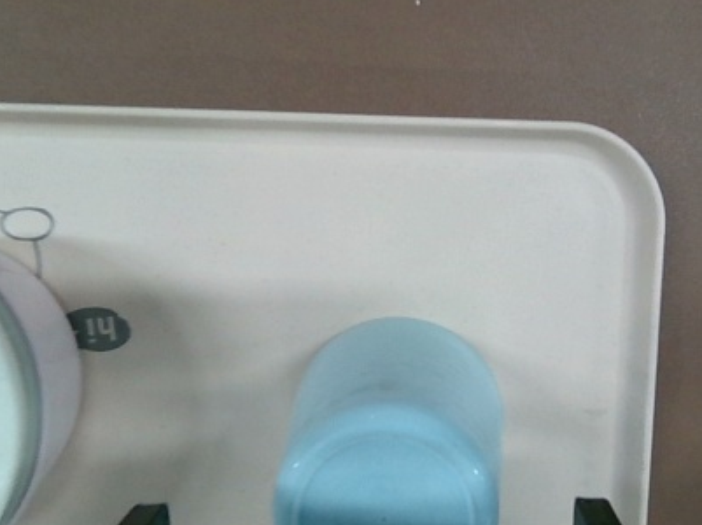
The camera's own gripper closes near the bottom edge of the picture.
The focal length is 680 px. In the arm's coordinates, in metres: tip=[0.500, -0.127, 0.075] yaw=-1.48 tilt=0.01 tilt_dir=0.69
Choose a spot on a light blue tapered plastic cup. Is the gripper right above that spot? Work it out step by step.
Light blue tapered plastic cup: at (387, 469)
Going straight down, the gripper lands at: (376, 514)
Offset right in the image ≈ 0.003 m
Offset up in the image ≈ 0.015 m
Image right, in the arm's axes = (cos(yaw), sin(yaw)) = (cos(-1.48), sin(-1.48)) = (0.091, -0.996)
Image up, in the arm's axes = (-sin(yaw), cos(yaw)) = (0.996, 0.091)
Move = offset right · image right + offset up · image up = 0.003 · (0.091, -0.996) + 0.015 · (0.996, 0.091) = (0.015, -0.002) m
Target = tip + move = (0.500, -0.127) + (0.015, -0.002) = (0.515, -0.129) m
Length of the move = √(0.015² + (-0.002)²) = 0.015 m
Lined up (within 0.02 m)? 0.015 < 0.02, so yes
